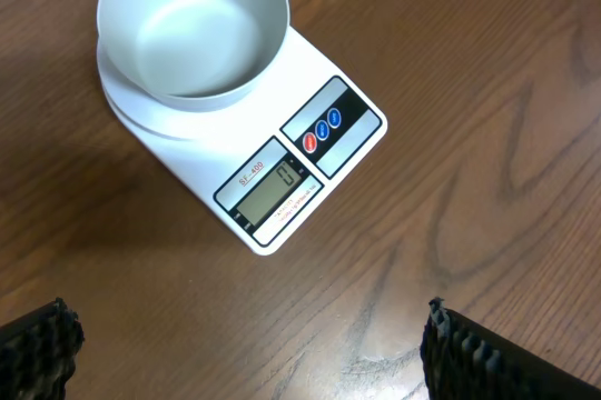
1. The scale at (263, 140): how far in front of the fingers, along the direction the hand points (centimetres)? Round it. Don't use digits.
twenty centimetres
